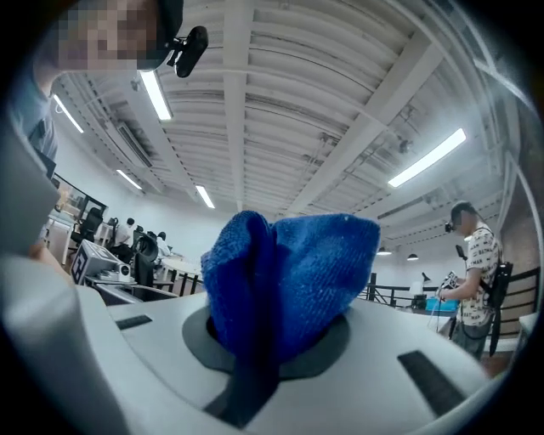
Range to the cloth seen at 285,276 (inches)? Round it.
3

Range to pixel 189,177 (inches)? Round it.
125

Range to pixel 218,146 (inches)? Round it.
83

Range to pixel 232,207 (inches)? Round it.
161

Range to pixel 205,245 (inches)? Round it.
139

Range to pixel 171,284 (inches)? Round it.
41

